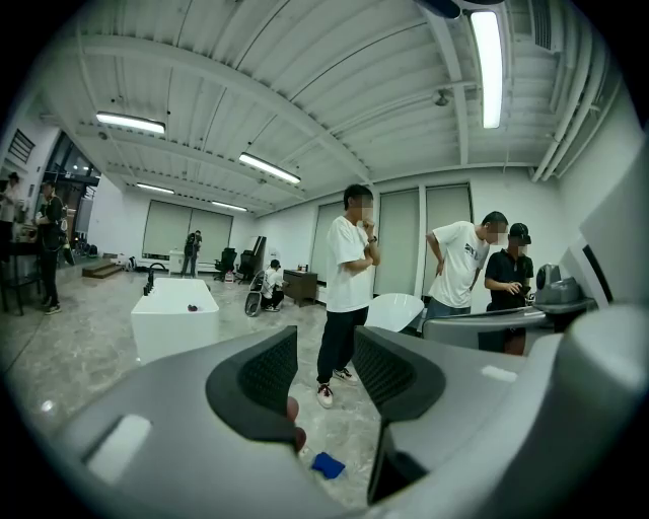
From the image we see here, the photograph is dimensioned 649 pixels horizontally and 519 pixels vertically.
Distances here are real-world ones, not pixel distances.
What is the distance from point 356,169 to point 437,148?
131.0cm

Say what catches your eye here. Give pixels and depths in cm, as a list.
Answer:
- white shirt (347,275): 94.4 cm

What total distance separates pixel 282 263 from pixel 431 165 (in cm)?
437.4

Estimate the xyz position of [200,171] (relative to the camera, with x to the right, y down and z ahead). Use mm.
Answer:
(-3000, -1983, 2722)

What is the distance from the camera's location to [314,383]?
1.088 metres

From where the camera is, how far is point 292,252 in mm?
4321

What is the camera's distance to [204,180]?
3.190 m

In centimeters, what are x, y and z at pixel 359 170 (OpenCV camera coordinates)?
(55.8, -145.5, 239.4)

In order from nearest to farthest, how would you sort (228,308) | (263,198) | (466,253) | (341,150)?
(466,253)
(341,150)
(228,308)
(263,198)

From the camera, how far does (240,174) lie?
2.651 m

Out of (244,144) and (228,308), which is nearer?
(244,144)

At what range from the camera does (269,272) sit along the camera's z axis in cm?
280.0

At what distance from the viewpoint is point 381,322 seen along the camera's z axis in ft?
5.840

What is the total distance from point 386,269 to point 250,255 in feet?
14.292

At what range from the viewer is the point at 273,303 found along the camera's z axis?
9.040 ft

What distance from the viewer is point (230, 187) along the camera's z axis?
12.025 feet

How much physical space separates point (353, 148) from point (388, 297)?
2.362 m

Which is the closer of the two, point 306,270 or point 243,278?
point 306,270
